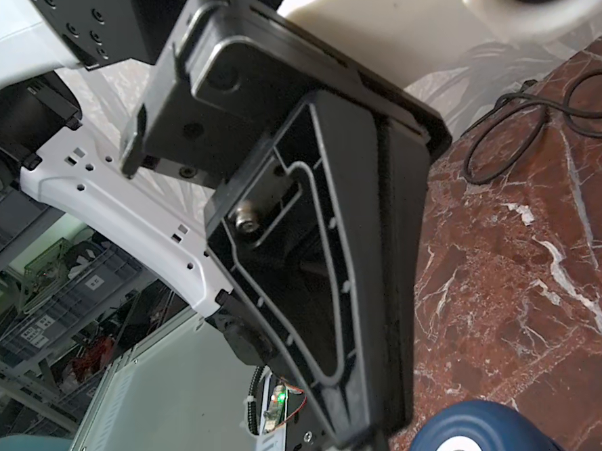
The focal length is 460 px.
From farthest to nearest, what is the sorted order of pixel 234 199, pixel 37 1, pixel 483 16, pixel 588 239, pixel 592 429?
pixel 588 239 → pixel 592 429 → pixel 37 1 → pixel 234 199 → pixel 483 16

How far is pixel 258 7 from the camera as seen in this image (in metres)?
0.124

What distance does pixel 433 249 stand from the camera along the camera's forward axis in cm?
52.9

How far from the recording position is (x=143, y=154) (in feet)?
0.477

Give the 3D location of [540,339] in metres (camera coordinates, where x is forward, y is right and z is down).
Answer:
(0.356, 0.198, 0.088)

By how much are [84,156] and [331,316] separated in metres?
0.344

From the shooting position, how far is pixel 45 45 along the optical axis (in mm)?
246

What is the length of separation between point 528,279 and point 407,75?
0.327 metres

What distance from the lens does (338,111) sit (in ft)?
0.396

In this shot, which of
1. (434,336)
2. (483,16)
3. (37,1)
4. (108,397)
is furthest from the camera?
(108,397)

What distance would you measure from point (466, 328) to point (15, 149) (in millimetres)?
406

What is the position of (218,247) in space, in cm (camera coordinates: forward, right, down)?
(15.3, -2.6, 0.7)

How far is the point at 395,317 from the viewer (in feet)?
0.365

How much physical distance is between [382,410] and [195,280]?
0.351 metres

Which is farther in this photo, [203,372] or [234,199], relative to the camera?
[203,372]

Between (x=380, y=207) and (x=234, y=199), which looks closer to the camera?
(x=380, y=207)

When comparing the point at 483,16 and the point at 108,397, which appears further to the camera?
the point at 108,397

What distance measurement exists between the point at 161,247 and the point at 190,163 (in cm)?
29.8

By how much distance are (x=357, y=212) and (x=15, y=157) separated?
0.364 metres

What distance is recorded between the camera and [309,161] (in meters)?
0.123

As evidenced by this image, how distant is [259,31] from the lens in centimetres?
11.4

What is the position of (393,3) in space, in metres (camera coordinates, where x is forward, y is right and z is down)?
(0.119, 0.025, -0.056)

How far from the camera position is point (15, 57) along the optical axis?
10.53 inches
